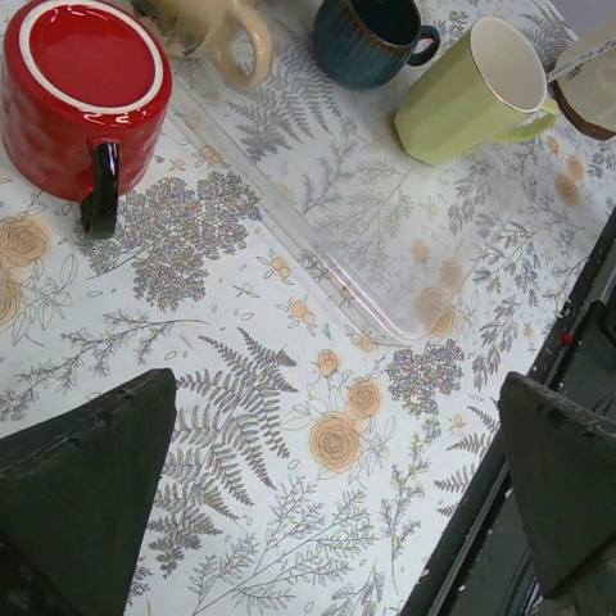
If the end effector travels 310 millimeters straight along where it's pointed, does it stop short of the red mug at x=87, y=73?
(A) Yes (B) No
(B) No
If the end effector travels 900 millimeters straight along where it's pointed, does it stop short of the dark blue mug at x=374, y=37?
(A) Yes (B) No
(B) No
Where is the red mug at x=87, y=73 left-right relative to the gripper fingers, and how far?
(A) 130 millimeters to the left (B) 130 millimeters to the right
(A) 130 millimeters to the left
Are the gripper and the dark blue mug at x=374, y=37 aligned to within 43 millimeters?
(A) Yes (B) No
(B) No
